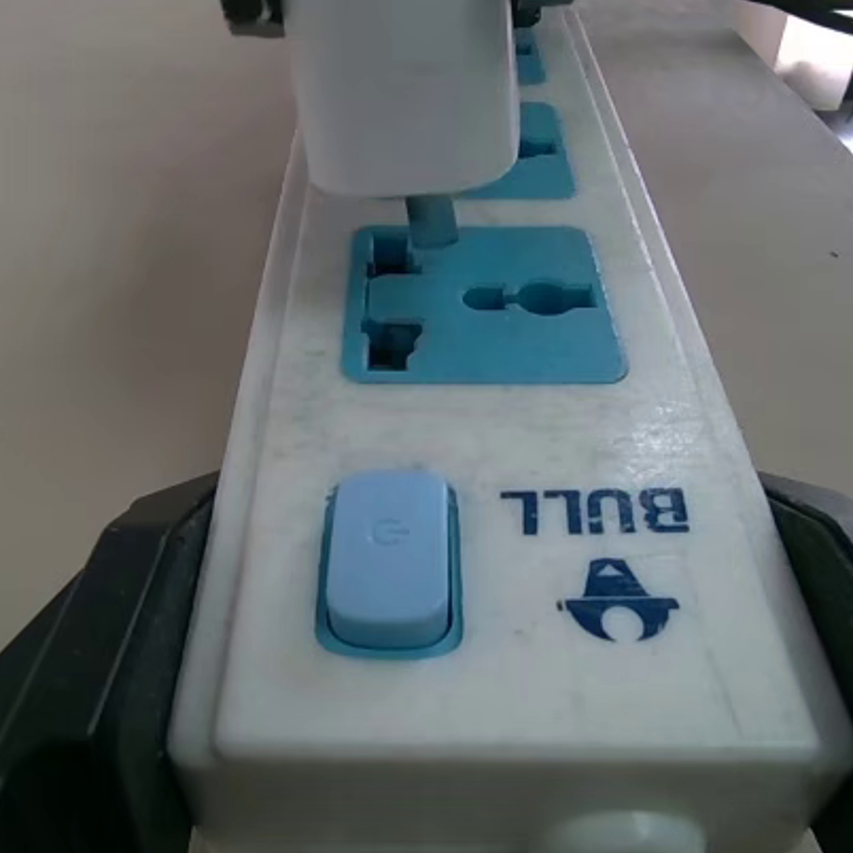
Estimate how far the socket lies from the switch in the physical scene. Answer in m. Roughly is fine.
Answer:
0.05
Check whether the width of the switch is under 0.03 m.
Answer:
Yes.
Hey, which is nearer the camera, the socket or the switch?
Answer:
switch
